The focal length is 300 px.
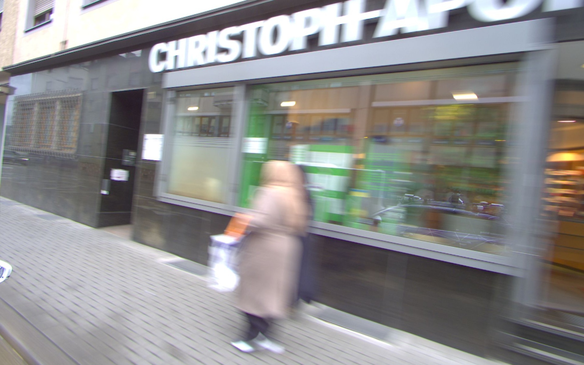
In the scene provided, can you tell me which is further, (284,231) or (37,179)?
(37,179)

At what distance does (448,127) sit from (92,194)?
6801 millimetres

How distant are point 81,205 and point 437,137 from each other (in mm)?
7297

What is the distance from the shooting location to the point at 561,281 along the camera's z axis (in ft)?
17.1

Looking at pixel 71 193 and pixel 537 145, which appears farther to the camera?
pixel 71 193

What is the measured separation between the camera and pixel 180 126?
214 inches

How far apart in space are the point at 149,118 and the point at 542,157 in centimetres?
594

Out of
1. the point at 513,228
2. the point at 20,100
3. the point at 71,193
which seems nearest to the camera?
the point at 513,228

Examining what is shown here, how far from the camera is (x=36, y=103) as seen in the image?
818cm

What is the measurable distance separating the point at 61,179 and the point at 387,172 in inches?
303

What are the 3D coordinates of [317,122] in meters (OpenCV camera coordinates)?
(0.36, -0.98, 4.47)

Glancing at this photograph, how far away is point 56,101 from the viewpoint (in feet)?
24.8

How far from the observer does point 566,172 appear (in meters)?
6.57

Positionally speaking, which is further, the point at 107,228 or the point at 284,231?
the point at 107,228

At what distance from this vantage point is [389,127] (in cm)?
390

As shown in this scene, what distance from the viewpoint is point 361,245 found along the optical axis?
3.37 metres

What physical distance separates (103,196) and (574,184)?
32.5ft

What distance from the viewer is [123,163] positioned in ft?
21.8

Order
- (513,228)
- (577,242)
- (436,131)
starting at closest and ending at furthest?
(513,228), (436,131), (577,242)

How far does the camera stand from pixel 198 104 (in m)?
5.68

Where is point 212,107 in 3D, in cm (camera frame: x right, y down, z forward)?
(-180, -179, 670)

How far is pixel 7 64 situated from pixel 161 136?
8864mm

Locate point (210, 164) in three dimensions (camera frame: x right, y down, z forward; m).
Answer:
(-1.28, -0.39, 4.63)
